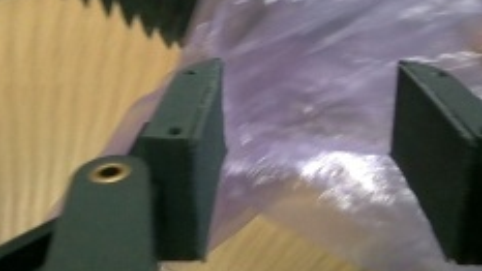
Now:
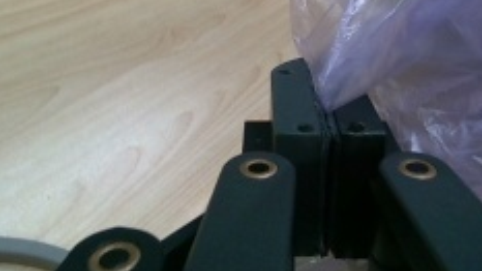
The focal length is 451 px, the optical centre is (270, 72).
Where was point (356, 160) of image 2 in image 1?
on the gripper
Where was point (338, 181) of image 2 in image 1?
on the gripper
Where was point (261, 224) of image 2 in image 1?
on the gripper
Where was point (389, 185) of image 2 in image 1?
on the gripper
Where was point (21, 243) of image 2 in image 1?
out of view
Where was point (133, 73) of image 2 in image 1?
out of view
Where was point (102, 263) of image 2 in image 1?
on the gripper
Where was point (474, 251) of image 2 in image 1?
on the gripper
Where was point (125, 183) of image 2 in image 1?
out of view
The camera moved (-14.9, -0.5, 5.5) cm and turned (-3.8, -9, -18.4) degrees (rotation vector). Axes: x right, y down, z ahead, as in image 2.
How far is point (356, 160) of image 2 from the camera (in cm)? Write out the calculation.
Match in image 1: it moves with the camera, so can't triangulate
Depth ≈ 8.0 cm
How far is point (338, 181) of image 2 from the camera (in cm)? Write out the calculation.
Match in image 1: it moves with the camera, so can't triangulate
Depth ≈ 8.1 cm
